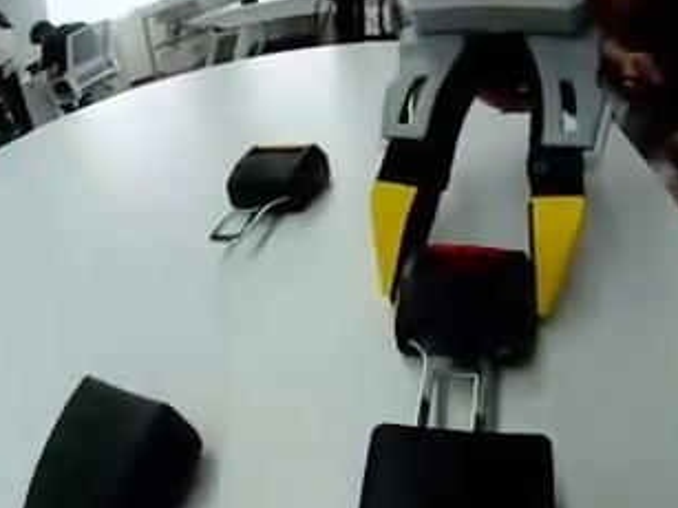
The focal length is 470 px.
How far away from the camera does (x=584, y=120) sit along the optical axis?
16.5 cm

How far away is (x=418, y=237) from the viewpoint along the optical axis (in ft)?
0.640

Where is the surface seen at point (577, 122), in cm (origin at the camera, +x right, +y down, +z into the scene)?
(9.1, -5.8, 16.7)

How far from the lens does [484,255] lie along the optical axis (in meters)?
0.169

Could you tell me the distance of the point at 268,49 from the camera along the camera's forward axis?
7.058 ft

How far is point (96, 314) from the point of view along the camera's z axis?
22.6cm

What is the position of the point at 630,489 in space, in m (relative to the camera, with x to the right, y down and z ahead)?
(0.089, 0.070, 0.110)

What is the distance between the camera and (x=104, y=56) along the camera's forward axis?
11.685ft

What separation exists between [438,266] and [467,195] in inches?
3.79

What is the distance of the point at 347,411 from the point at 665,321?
13.8 cm

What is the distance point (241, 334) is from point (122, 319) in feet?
0.242

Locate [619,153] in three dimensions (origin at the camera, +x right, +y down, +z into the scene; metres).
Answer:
(0.190, -0.082, 0.285)

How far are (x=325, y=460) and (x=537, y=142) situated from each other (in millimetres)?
144

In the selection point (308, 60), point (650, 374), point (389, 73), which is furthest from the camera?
point (308, 60)

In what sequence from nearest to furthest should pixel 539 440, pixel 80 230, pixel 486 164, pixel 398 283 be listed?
pixel 539 440
pixel 398 283
pixel 486 164
pixel 80 230

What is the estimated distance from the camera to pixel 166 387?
17.7cm

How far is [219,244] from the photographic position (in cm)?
25.1

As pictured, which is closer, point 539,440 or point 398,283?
point 539,440

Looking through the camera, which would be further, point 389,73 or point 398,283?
point 389,73

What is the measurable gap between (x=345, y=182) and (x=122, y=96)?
57.7 centimetres

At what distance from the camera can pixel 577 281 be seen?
18.6 cm

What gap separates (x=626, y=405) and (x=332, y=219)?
16.9 centimetres
